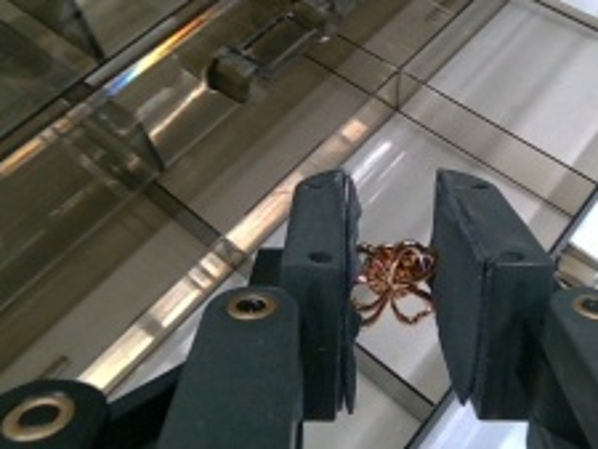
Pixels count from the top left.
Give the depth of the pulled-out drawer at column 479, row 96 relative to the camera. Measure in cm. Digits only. 18.0
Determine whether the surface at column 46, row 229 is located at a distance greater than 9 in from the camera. no
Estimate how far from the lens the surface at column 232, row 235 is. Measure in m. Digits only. 0.165
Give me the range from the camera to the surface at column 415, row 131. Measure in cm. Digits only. 17.6
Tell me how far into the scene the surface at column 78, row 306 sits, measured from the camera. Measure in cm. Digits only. 15.9
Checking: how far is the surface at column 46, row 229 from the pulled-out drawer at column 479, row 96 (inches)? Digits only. 5.2
